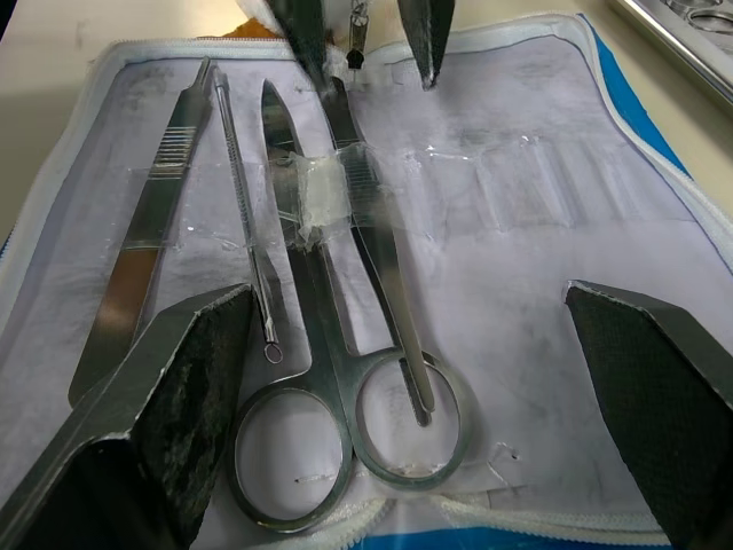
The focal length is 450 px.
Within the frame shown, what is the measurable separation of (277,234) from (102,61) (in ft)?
0.33

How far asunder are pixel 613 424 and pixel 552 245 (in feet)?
0.14

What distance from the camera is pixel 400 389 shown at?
0.293 feet

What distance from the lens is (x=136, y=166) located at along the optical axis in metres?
0.12

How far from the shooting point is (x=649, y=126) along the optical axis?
134mm

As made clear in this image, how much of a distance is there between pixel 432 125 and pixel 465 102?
0.050 ft

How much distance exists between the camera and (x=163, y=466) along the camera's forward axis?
6.0 centimetres

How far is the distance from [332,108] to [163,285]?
7.2 centimetres

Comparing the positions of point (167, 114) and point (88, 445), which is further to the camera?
point (167, 114)

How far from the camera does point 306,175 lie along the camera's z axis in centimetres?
11.9

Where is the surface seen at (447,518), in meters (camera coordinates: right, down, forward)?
(0.014, 0.042, 0.076)

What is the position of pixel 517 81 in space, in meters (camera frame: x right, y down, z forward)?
(0.048, -0.060, 0.143)

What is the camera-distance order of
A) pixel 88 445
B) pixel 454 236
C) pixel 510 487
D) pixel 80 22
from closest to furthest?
pixel 88 445 → pixel 510 487 → pixel 454 236 → pixel 80 22

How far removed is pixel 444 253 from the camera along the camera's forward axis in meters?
0.11

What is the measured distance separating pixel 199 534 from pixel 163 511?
0.01 m

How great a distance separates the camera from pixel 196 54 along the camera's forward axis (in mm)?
150

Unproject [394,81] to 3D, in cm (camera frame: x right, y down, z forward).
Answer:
(0.9, -6.1, 14.5)

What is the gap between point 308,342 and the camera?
0.310 feet

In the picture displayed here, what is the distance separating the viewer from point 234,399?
8.6cm

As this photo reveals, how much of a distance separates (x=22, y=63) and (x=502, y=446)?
0.20 metres

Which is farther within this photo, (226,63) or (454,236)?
(226,63)

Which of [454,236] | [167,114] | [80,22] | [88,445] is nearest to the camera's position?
[88,445]

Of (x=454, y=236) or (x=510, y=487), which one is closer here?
(x=510, y=487)
